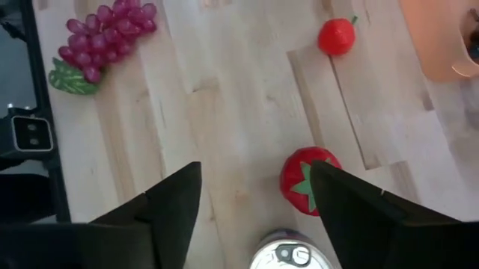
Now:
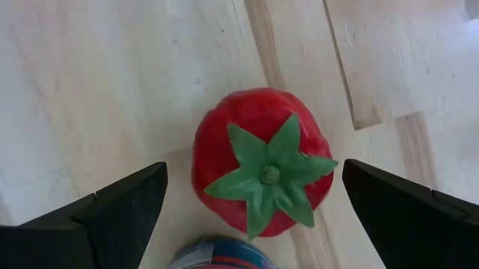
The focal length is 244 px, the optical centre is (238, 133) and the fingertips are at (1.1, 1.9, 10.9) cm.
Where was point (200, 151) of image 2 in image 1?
[287, 173]
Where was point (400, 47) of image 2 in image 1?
[388, 125]
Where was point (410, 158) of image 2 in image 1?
[401, 188]
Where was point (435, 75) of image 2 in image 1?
[412, 141]
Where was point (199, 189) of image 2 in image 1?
[286, 190]
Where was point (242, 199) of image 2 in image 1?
[307, 194]
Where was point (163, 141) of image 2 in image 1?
[259, 172]
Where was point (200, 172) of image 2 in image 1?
[287, 182]
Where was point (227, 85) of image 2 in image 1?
[293, 144]
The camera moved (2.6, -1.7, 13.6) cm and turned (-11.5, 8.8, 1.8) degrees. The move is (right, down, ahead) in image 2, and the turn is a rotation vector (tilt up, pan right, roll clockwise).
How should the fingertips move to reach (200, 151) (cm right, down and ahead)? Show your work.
In image 1: (287, 173)
Lens distortion: small
With the camera's turn undone = (287, 173) rotated by (11.5, -8.8, -1.8) degrees = (249, 122)
Shift in x = 249 − 200 = 49 px
Pixels from centre = 249 − 238 = 11 px
Depth = (focal length × move right − pixels from centre × move ahead) ÷ shift = (244 × 2.6 − 11 × 13.6) ÷ 49 = (634.4 − 149.6) ÷ 49 = 484.8 ÷ 49 = 9.9 cm
Right of the camera = (x − centre x) × depth ÷ focal length = (200 − 238) × 9.9 ÷ 244 = -1.5 cm
Down from the camera = (y − centre y) × depth ÷ focal length = (151 − 133) × 9.9 ÷ 244 = 0.7 cm
From the fingertips = (right, down, depth) − fingertips = (-1.5, 0.7, 9.9) − (1.1, 1.9, 10.9) = (-2.6, -1.2, -1.0) cm
Between the fingers? maybe
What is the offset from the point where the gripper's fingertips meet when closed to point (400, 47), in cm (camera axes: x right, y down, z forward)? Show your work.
In image 1: (388, 125)
Lens distortion: small
With the camera's turn undone = (388, 125) rotated by (11.5, -8.8, -1.8) degrees = (343, 74)
Shift in x = 343 − 400 = -57 px
Pixels from centre = 343 − 238 = 105 px
Depth = (focal length × move right − pixels from centre × move ahead) ÷ shift = (244 × 2.6 − 105 × 13.6) ÷ (-57) = (634.4 − 1428) ÷ (-57) = -793.6 ÷ (-57) = 13.9 cm
Right of the camera = (x − centre x) × depth ÷ focal length = (400 − 238) × 13.9 ÷ 244 = 9.2 cm
Down from the camera = (y − centre y) × depth ÷ focal length = (47 − 133) × 13.9 ÷ 244 = -4.9 cm
From the fingertips = (right, down, depth) − fingertips = (9.2, -4.9, 13.9) − (1.1, 1.9, 10.9) = (8.1, -6.8, 3.0) cm
Between the fingers? no
